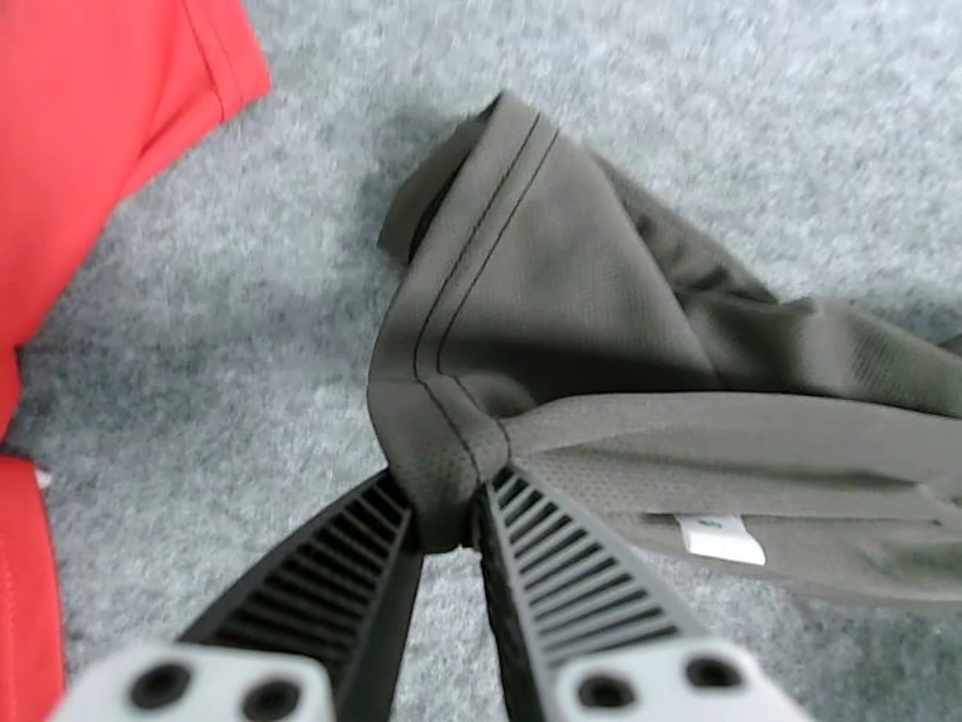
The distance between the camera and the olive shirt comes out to 19.0 centimetres.
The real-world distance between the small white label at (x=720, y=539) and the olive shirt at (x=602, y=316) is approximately 6.7 centimetres.
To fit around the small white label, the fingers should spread 1.1 centimetres.
